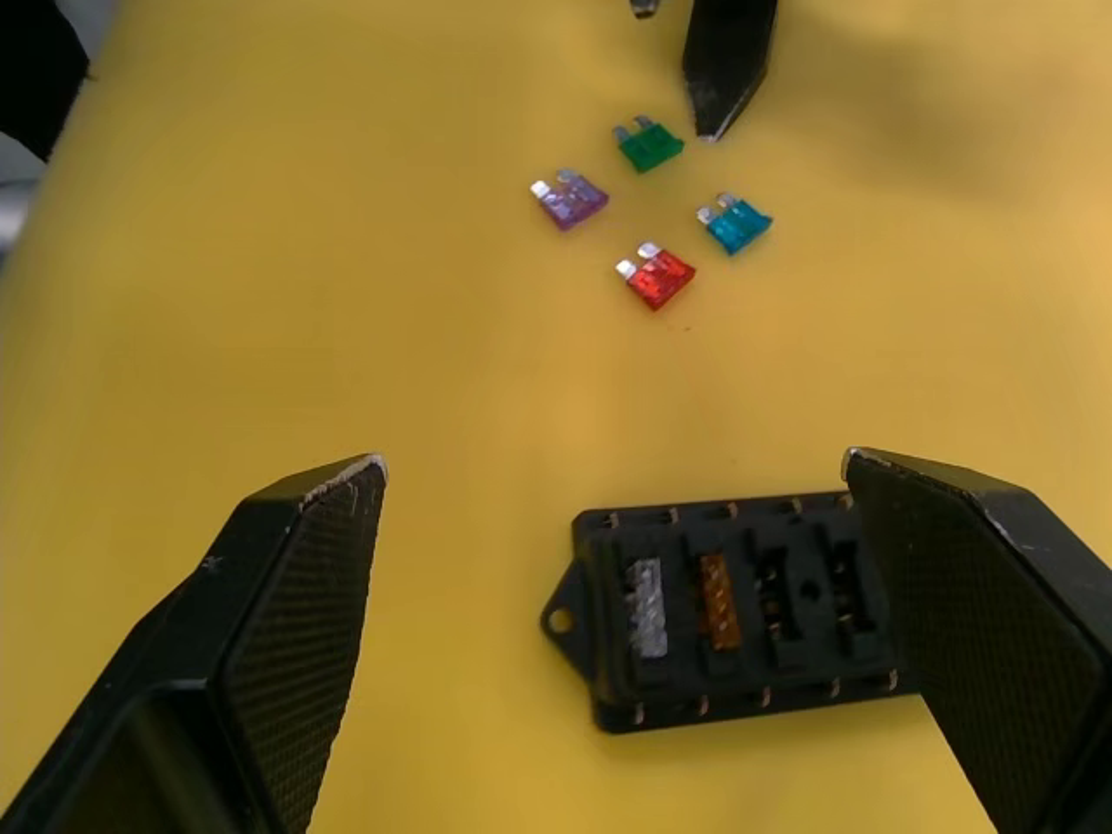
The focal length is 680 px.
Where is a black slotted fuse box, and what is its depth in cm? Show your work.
Location: (713, 608)
Edge pixels: (709, 502), (735, 716)
Size in pixels = √((735 - 709)² + (716 - 502)²) = 216 px
Real size ≈ 4.7 cm
Depth = focal length · real size / size in pixels = 680 · 4.7 / 216 = 14.8 cm
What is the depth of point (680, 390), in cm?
19.1
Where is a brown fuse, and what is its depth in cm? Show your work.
Location: (713, 565)
Edge pixels: (710, 555), (728, 649)
Size in pixels = √((728 - 710)² + (649 - 555)²) = 96 px
Real size ≈ 2.0 cm
Depth = focal length · real size / size in pixels = 680 · 2.0 / 96 = 14.2 cm
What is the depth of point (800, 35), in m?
0.24
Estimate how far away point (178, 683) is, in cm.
5.5
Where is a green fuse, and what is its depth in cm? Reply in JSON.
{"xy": [650, 146], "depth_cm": 21.9}
